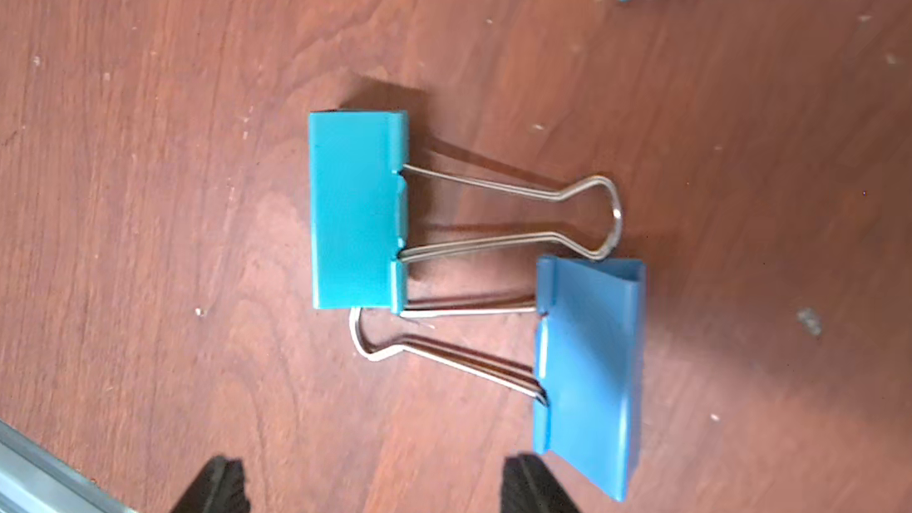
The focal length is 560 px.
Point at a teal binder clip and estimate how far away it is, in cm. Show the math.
Position in the image: (362, 257)
Edge pixels: (311, 211), (622, 211)
Size in the image = 622 - 311 = 311 px
Actual size: about 8.0 cm
Depth = focal length * actual size / size in the image = 560 * 8.0 / 311 = 14.4 cm
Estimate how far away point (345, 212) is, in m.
0.148
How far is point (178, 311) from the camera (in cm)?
19.3
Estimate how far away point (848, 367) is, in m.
0.131
